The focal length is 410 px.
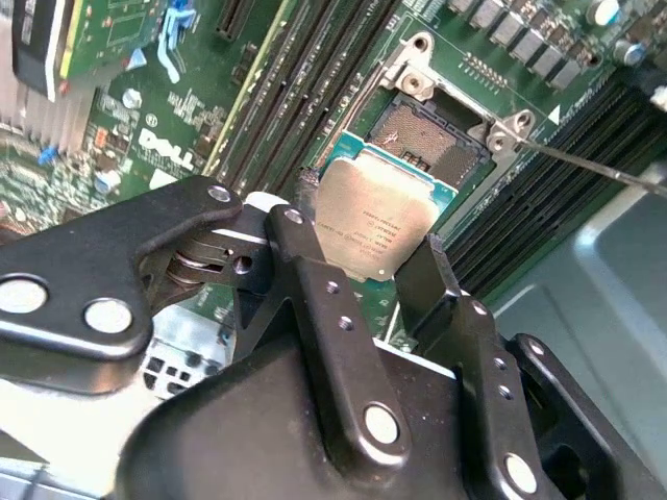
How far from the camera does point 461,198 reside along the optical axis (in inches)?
7.86

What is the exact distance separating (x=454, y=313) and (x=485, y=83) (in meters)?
0.104

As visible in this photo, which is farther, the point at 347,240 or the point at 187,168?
the point at 187,168

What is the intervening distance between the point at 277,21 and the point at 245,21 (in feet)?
0.121

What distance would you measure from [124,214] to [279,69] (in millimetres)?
109

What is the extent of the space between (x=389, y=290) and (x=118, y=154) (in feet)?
0.509

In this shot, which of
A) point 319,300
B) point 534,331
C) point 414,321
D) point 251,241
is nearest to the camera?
point 319,300

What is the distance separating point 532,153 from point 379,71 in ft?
0.259

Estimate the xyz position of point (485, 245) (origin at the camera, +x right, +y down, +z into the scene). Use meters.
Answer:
(0.078, -0.001, 0.211)

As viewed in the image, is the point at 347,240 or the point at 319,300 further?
the point at 347,240

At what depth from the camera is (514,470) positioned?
6.6 centimetres

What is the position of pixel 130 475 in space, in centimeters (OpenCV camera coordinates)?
(-2.3, 2.7, 4.7)

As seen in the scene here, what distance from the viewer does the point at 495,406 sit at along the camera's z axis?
79 mm

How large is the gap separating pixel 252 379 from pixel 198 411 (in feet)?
0.035

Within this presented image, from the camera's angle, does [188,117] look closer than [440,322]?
No

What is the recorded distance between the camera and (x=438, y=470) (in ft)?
0.219

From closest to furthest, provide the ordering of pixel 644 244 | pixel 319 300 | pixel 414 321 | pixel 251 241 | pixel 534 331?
1. pixel 319 300
2. pixel 251 241
3. pixel 414 321
4. pixel 644 244
5. pixel 534 331

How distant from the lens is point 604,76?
166 millimetres

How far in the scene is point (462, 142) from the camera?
18.0cm

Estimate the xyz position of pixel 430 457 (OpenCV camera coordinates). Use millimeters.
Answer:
(16, 35, 68)

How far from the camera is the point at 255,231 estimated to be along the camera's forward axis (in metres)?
0.107

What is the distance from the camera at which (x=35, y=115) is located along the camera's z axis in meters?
0.173

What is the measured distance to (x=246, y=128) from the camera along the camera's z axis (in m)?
0.179
